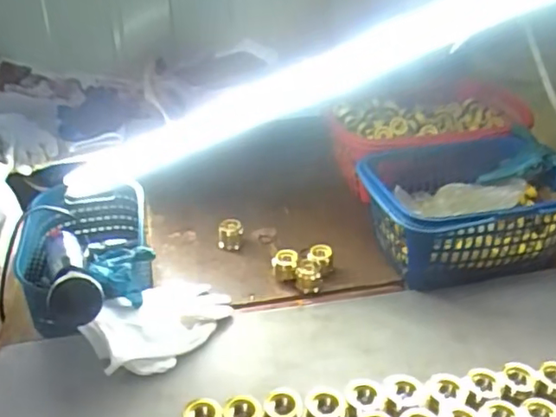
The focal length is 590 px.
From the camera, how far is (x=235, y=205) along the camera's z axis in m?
1.068

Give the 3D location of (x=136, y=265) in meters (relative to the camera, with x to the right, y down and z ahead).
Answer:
(-0.153, 0.061, 0.631)

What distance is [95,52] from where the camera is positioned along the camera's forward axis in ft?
3.187

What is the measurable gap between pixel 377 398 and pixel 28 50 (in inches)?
34.68

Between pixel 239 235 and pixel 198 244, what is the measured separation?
5.6 cm

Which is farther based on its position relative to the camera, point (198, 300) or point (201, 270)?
point (201, 270)

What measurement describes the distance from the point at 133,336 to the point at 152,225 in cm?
27.6

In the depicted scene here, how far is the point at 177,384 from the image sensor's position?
56.9cm

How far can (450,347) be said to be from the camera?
60.6 cm

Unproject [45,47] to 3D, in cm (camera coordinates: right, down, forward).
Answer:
(-40.4, -28.0, 101.1)

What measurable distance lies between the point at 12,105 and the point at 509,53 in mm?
829

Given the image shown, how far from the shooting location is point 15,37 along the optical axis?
1.040 metres

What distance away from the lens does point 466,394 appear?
491 mm

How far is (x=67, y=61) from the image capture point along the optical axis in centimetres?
100.4

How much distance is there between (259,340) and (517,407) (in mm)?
257

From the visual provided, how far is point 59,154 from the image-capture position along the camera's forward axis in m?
0.818

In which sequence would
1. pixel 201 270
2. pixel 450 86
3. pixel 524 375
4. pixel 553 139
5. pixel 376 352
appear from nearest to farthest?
pixel 524 375 < pixel 376 352 < pixel 201 270 < pixel 450 86 < pixel 553 139

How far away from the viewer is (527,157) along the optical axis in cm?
73.8

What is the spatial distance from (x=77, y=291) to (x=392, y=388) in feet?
0.944

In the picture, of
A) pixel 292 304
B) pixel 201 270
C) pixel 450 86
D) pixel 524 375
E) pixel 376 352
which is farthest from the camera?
pixel 450 86

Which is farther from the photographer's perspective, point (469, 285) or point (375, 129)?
point (375, 129)

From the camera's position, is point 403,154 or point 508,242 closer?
point 508,242

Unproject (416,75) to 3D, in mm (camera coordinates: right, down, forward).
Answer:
(194, -186, 829)
